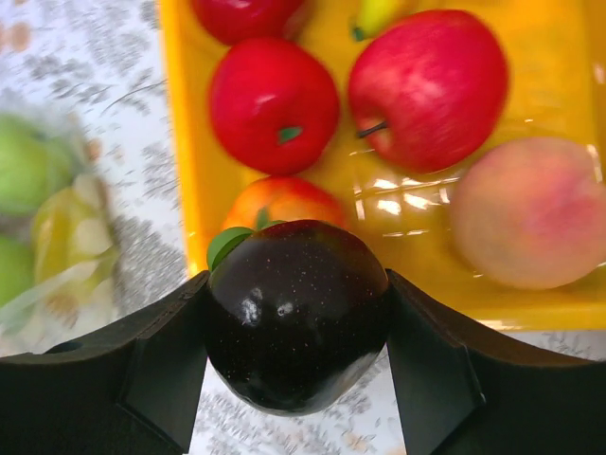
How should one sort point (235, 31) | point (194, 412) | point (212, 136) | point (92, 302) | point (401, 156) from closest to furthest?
1. point (194, 412)
2. point (401, 156)
3. point (235, 31)
4. point (212, 136)
5. point (92, 302)

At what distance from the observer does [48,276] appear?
268mm

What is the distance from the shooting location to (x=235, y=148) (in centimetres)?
20.3

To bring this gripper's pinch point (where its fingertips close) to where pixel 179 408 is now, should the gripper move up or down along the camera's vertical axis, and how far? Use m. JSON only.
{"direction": "down", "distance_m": 0.029}

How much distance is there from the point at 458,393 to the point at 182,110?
0.677 ft

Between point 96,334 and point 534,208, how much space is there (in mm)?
159

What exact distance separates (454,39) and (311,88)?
0.070 meters

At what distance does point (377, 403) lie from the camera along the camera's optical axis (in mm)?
251

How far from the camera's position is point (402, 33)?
0.169 metres

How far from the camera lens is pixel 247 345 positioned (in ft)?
0.347

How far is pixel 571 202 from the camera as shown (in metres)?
0.145

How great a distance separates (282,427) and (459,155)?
8.84 inches

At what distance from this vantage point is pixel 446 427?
7.9cm

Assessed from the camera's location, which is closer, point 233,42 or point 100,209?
point 233,42

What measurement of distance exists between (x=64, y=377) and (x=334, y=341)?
6.9cm

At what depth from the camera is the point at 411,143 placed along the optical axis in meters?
0.179

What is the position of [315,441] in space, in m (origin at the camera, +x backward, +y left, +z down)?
(-0.266, -0.009, 0.151)

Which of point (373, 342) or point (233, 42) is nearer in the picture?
point (373, 342)

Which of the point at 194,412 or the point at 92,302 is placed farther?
the point at 92,302

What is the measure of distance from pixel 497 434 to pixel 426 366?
0.097ft

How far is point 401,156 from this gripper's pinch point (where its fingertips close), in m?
0.089

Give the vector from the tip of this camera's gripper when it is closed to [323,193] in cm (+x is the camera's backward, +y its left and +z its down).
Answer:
(-5.7, -1.2, -4.0)

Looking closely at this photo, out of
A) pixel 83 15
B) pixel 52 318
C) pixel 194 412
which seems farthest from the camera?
pixel 83 15

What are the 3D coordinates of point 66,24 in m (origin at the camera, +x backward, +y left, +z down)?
(-0.329, 0.212, -0.185)

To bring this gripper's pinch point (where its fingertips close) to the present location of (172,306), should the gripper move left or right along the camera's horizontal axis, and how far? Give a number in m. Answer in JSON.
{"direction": "left", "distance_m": 0.035}

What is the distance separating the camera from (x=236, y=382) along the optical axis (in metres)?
0.113

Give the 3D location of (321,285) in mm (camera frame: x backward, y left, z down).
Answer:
(-107, -5, 16)
